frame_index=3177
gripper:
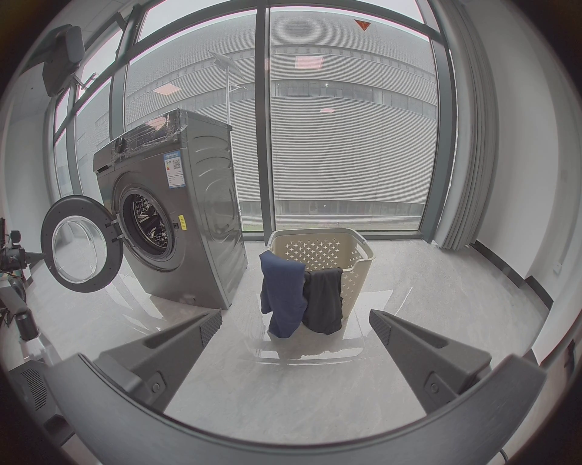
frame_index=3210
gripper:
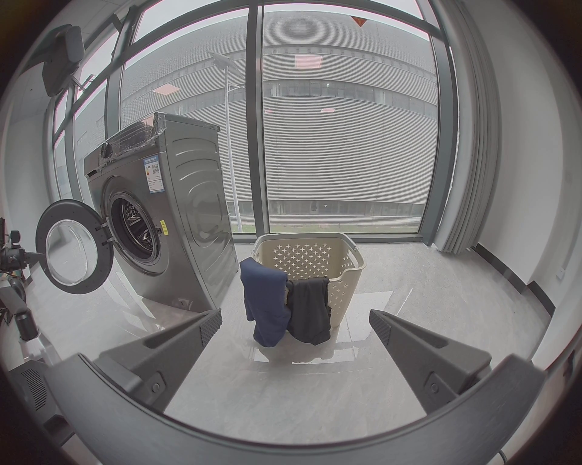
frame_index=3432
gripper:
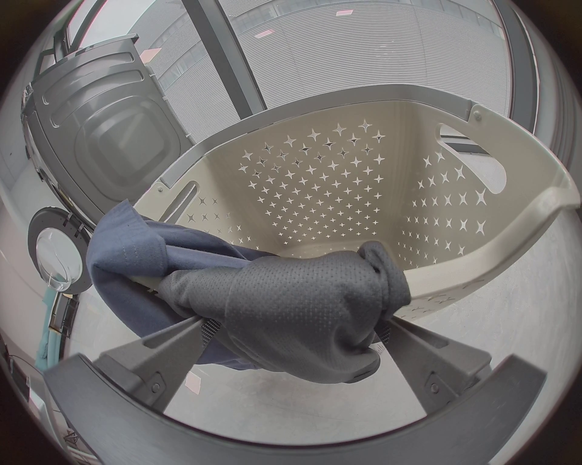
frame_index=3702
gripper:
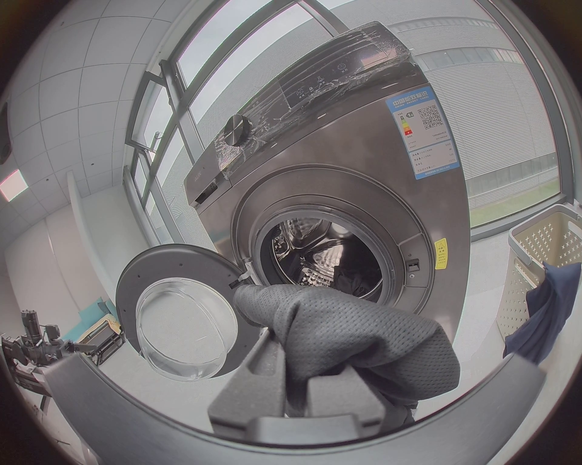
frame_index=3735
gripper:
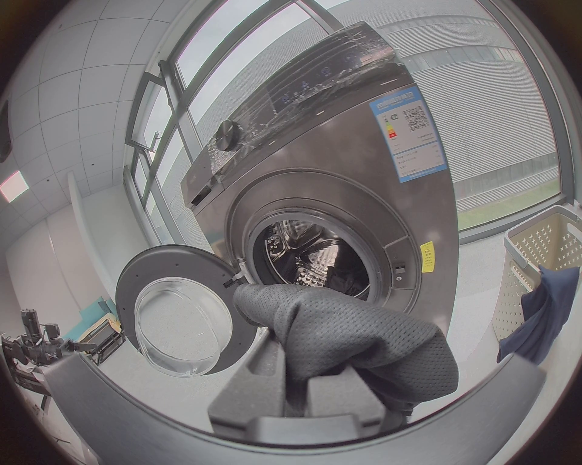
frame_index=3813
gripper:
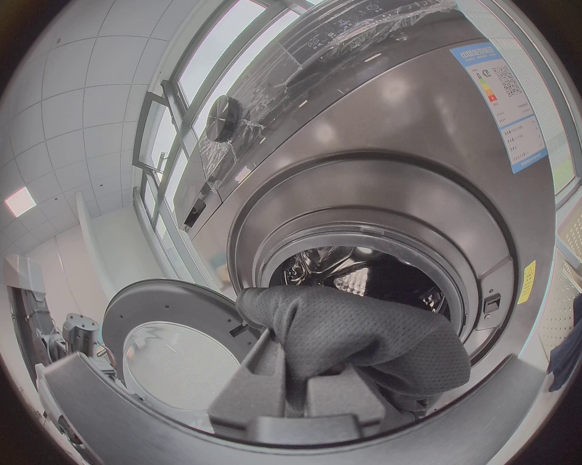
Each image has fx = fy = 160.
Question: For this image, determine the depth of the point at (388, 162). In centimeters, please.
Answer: 10.8

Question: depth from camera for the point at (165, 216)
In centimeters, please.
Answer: 220.0

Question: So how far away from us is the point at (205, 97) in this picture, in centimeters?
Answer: 104.8

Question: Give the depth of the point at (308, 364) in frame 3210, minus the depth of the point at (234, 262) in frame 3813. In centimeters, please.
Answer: 19.3

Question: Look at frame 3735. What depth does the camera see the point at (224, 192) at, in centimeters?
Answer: 33.0

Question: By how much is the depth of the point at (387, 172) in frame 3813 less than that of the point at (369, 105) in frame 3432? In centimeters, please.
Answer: 5.7

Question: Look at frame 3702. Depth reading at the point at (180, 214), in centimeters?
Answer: 206.1

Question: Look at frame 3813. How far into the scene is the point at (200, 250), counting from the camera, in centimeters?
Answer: 33.4

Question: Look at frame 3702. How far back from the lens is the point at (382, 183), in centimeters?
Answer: 19.1

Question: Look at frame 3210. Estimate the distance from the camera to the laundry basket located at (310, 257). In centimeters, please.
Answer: 70.8

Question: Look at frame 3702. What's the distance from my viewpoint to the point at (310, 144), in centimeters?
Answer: 21.1

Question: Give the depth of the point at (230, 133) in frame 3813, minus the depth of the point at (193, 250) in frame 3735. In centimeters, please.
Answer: -22.0

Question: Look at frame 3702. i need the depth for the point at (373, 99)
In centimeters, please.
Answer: 14.6

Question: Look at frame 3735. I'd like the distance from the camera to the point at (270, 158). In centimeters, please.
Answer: 24.4

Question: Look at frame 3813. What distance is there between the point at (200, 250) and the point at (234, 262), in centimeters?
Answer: 12.0

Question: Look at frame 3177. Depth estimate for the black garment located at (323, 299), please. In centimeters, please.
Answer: 48.8

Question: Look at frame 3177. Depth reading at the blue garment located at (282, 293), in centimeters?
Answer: 46.2

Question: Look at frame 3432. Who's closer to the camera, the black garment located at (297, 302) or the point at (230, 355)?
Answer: black garment located at (297, 302)

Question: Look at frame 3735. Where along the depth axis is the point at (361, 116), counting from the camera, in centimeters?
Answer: 15.9

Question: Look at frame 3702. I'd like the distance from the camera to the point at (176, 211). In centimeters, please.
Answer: 207.2

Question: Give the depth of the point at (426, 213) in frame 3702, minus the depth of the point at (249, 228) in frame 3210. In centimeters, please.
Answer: -113.6

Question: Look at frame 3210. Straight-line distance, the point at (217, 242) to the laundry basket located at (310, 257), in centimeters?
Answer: 44.1

